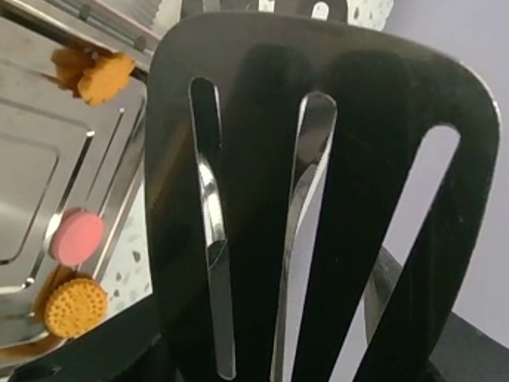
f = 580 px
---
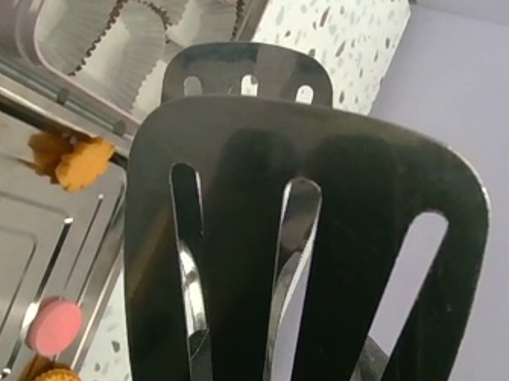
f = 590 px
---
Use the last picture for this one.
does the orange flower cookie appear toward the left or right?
Left

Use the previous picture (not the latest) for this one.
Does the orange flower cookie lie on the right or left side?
Left

